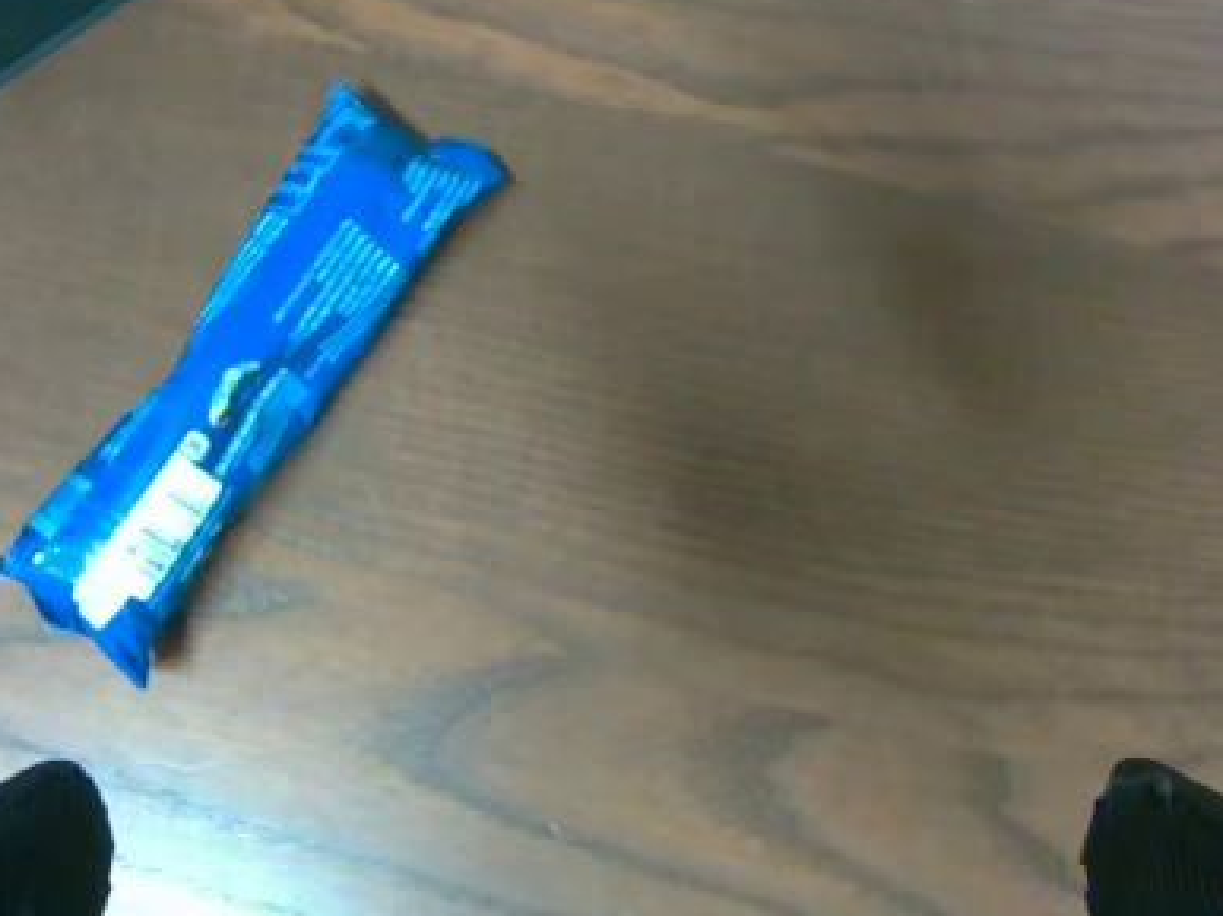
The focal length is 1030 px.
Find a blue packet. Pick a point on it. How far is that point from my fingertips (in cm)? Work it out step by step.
Where the fingertips would meet: at (580, 845), depth: about 9.5 cm
Blue packet: at (109, 549), depth: about 26.6 cm
Forward = object depth - fingertip depth = 26.6 - 9.5 = 17.1 cm
Right of the fingertips: about -12.3 cm
Down from the fingertips: about -1.3 cm
Distance = sqrt(forward^2 + right^2 + down^2) = sqrt(17.1^2 + (-12.3)^2 + (-1.3)^2) = 21.1 cm
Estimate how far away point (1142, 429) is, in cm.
33.9
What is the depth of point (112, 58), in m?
0.335
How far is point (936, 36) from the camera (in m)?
0.366
